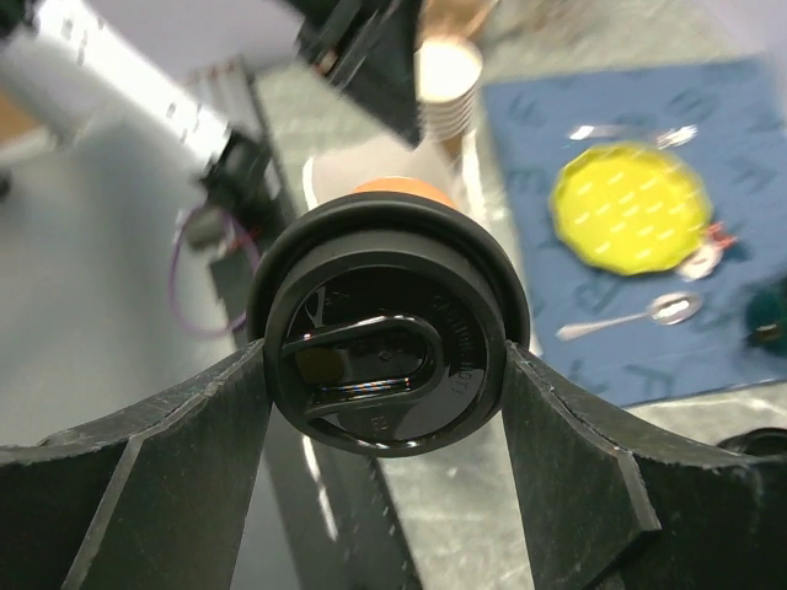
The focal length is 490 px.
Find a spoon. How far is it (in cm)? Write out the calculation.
Position in the image: (673, 307)
Edge pixels: (558, 337), (701, 301)
Size in the image = sqrt((701 - 558)**2 + (337 - 301)**2) = 147 px
Real size ~ 17.8 cm
Distance = focal length * real size / size in the image = 490 * 17.8 / 147 = 59.3 cm
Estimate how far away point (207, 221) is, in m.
0.67
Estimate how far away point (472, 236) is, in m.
0.14
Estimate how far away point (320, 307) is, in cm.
13.4
